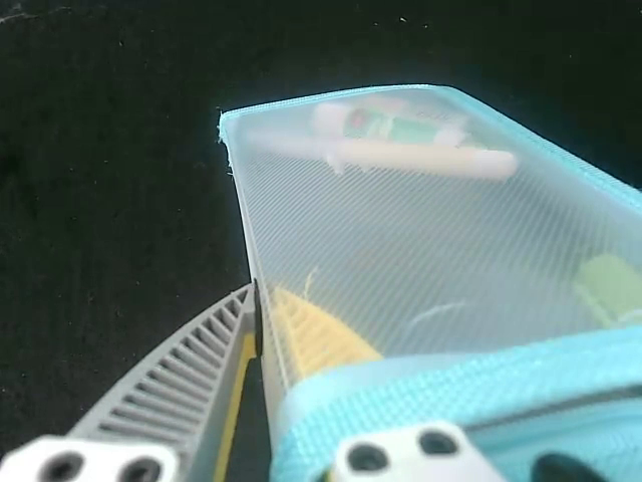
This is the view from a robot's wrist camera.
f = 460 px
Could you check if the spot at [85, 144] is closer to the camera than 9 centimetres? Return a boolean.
false

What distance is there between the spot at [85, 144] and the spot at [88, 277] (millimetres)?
68 millimetres

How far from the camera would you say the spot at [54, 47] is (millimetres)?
231 millimetres

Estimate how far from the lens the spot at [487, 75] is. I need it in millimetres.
244 millimetres

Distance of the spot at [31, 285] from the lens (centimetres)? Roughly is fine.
23 centimetres

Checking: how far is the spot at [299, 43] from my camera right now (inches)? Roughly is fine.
9 inches

